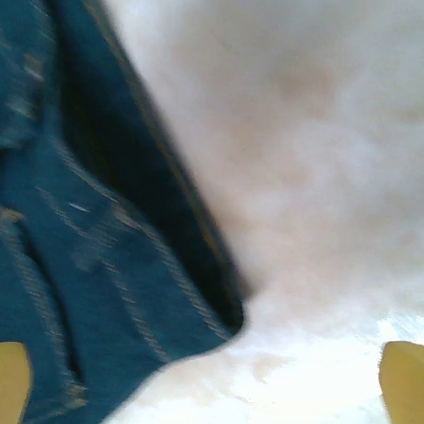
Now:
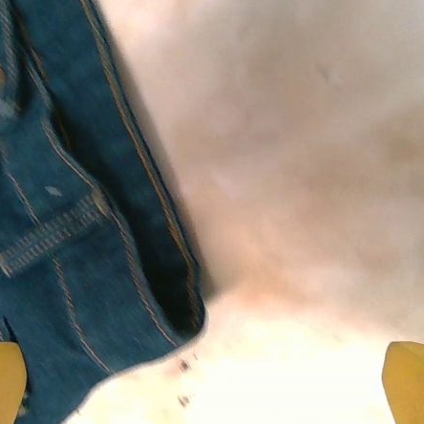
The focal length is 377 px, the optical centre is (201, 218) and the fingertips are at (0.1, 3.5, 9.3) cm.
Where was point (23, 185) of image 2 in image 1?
[55, 199]
